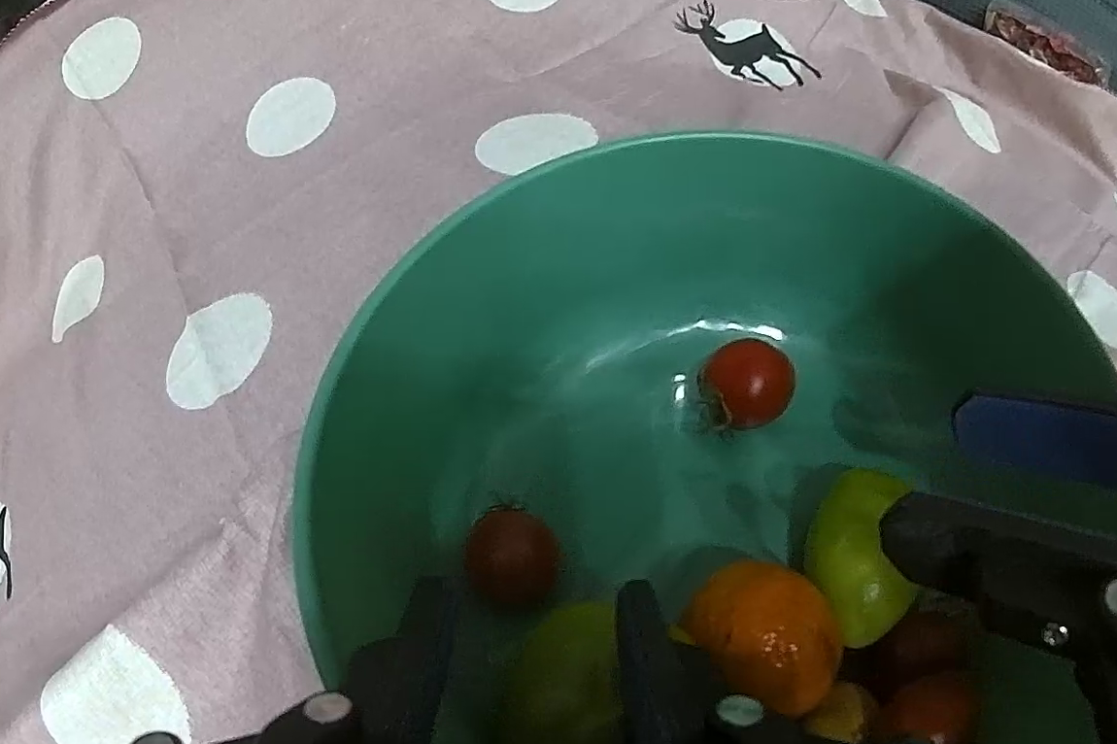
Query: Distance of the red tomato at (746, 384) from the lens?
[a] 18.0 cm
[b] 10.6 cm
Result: a
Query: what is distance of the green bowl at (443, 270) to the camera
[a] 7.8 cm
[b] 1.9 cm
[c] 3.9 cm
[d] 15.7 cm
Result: d
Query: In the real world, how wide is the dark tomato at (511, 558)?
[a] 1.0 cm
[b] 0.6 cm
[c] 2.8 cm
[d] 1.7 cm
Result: c
